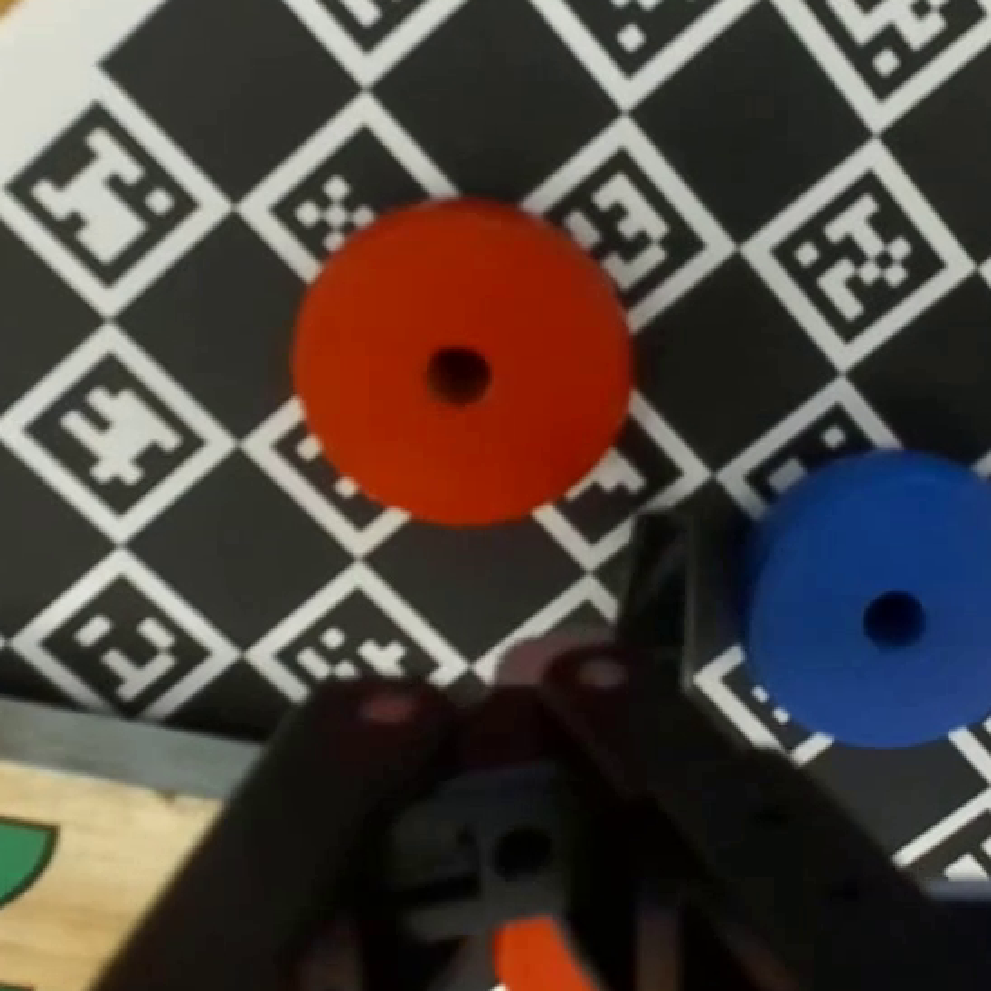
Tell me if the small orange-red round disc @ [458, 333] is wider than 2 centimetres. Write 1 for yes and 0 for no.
1

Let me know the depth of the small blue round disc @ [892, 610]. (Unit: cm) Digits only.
16.4

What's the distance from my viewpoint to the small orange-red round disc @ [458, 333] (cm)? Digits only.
14.3

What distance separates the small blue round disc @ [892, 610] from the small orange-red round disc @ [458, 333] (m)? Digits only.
0.063

